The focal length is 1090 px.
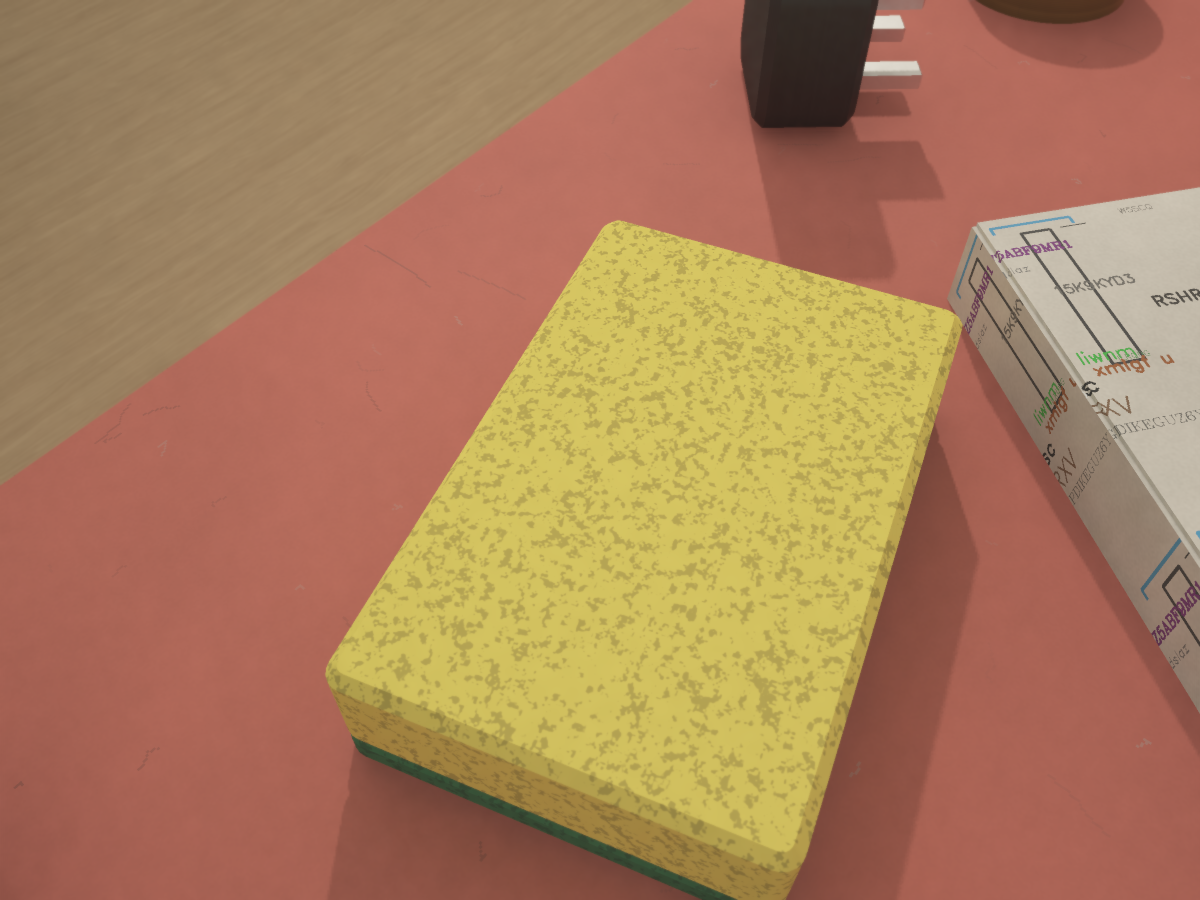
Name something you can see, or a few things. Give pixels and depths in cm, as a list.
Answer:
- sponge [659,563]: 17.3 cm

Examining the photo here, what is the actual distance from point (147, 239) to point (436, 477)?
1.575m

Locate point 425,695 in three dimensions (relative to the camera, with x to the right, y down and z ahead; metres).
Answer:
(-0.026, 0.036, 0.159)

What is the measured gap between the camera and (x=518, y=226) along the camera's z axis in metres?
0.265

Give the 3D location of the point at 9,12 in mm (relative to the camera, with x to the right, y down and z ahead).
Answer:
(-1091, -809, 2007)

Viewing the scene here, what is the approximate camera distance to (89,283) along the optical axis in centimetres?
156.1

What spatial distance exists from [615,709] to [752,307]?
0.087m

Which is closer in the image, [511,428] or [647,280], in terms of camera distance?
[511,428]

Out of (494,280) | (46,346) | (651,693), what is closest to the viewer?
(651,693)

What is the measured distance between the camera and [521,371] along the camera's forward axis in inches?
7.80

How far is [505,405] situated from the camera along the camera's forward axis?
19.3 cm

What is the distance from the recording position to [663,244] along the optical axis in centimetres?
22.0

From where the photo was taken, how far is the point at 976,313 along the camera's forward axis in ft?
0.778

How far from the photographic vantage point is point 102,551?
0.678 ft

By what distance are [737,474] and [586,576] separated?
0.106ft

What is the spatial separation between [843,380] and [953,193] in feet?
0.334

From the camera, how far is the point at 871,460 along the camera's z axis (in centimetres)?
18.6

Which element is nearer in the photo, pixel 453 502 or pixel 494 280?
pixel 453 502
